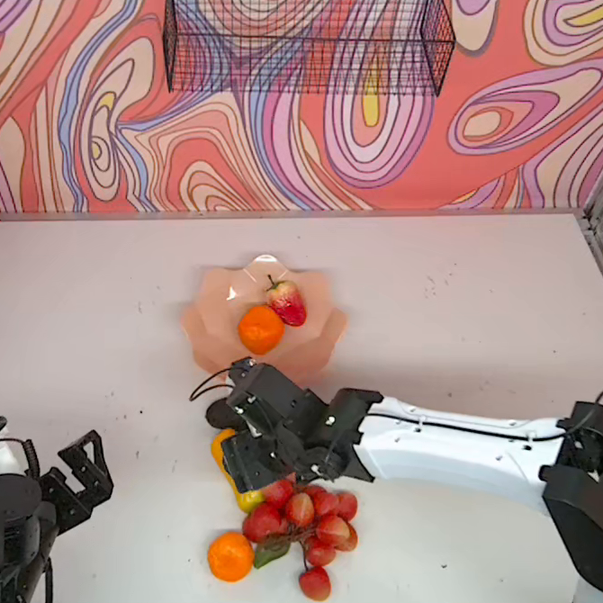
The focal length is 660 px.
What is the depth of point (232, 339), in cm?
103.9
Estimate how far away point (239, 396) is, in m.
0.682
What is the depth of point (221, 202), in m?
1.264
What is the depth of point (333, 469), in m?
0.620
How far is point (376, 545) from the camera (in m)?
0.852
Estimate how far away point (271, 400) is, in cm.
66.8
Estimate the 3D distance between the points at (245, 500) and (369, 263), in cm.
48.3
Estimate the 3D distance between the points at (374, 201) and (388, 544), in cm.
64.4
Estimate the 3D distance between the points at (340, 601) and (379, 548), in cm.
8.3
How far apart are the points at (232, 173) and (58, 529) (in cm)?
73.6
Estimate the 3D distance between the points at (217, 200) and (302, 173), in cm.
17.0
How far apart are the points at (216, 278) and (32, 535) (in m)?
0.592
